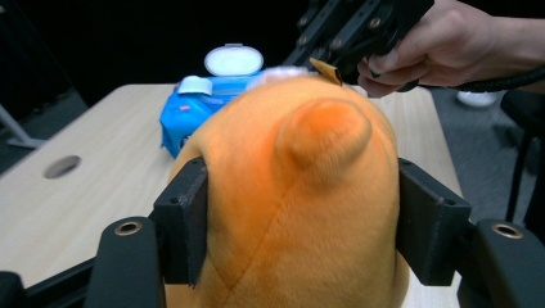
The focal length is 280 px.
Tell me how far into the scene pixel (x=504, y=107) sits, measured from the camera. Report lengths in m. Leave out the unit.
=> 0.344
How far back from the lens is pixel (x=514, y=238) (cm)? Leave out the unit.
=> 6.1
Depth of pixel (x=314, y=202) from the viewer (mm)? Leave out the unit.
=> 70
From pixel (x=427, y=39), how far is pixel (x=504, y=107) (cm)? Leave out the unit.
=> 25.5
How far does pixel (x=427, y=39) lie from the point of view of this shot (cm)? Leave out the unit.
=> 17.6
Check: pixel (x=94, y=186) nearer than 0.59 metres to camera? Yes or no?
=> Yes.
